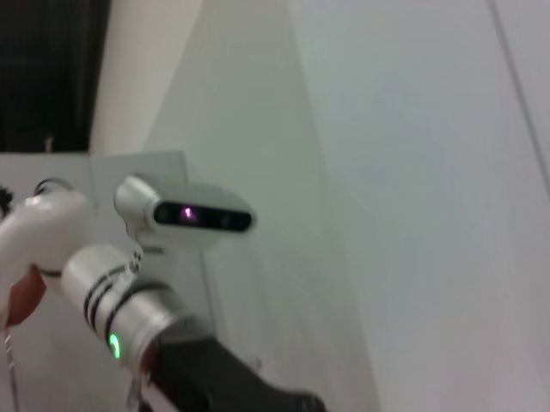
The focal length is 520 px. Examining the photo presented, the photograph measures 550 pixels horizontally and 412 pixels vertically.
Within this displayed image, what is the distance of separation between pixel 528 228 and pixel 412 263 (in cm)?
23.0

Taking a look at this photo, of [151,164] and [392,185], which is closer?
[392,185]

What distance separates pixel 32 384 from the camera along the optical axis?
1711mm

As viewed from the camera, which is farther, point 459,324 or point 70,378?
point 70,378

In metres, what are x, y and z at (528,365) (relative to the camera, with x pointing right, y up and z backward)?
(0.299, -0.191, -0.634)

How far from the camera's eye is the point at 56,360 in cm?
174.2

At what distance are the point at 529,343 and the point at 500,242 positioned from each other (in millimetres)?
124

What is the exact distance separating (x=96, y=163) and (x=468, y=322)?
1.461 metres

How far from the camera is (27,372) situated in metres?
1.712

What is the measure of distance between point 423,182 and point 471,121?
0.125m

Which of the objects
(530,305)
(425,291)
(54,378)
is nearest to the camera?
(530,305)

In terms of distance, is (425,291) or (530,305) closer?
(530,305)

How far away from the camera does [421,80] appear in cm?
73.2

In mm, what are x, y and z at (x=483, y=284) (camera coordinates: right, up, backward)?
(264, -101, -684)

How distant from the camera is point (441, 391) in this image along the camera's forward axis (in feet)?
2.579

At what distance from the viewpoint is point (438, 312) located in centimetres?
77.0

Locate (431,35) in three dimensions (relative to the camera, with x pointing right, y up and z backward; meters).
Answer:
(0.205, 0.234, -0.714)

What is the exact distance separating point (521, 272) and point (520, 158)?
0.137 meters

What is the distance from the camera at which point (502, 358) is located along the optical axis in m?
0.670

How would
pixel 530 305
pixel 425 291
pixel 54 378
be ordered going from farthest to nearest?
pixel 54 378
pixel 425 291
pixel 530 305

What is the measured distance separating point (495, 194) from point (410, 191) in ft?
0.519

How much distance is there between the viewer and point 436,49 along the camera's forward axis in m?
0.707

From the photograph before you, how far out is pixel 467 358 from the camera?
28.67 inches
